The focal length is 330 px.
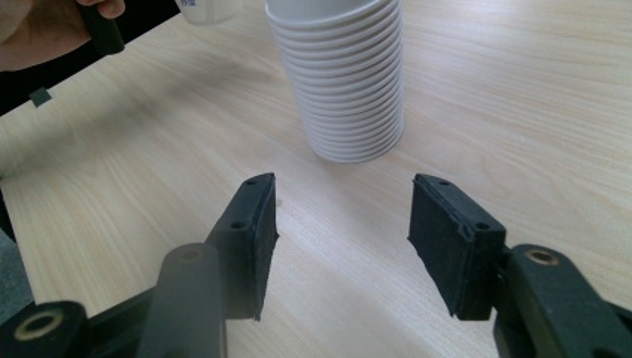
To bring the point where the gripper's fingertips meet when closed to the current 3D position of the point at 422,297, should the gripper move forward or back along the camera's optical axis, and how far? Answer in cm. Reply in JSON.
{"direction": "forward", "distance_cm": 4.6}

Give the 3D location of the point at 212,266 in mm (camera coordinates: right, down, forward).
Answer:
(-21, 18, 66)

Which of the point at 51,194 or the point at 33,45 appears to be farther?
the point at 51,194

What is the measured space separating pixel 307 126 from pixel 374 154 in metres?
0.049

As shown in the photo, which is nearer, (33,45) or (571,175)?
(571,175)

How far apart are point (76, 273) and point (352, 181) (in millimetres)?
196

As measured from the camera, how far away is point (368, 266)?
17.4 centimetres

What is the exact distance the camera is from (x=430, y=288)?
0.525 ft

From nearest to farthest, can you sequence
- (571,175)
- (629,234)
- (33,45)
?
1. (629,234)
2. (571,175)
3. (33,45)

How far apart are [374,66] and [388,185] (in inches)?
2.89

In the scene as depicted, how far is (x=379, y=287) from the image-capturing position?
0.166m

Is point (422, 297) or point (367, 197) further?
point (367, 197)

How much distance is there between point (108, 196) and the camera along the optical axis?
0.260m

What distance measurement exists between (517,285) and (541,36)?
283mm

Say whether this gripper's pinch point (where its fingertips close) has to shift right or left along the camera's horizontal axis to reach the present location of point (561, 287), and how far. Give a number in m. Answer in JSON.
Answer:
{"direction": "right", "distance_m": 0.036}

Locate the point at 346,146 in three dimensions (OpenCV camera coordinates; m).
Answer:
(0.020, -0.021, 0.212)

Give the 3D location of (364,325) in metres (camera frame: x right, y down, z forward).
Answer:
(0.024, 0.071, 0.156)

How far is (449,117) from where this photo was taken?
23.0 cm

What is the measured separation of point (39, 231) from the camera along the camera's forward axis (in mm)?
253

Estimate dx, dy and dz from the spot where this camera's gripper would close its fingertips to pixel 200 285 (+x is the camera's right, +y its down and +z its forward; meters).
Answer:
(-0.030, 0.014, -0.052)

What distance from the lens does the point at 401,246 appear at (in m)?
0.177

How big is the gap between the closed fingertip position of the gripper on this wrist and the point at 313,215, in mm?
93

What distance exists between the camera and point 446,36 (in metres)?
0.292

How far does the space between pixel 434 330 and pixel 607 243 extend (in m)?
0.094

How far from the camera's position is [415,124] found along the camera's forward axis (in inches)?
9.16

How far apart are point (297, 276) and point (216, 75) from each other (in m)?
0.251

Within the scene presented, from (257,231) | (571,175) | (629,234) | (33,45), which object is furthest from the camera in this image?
(33,45)
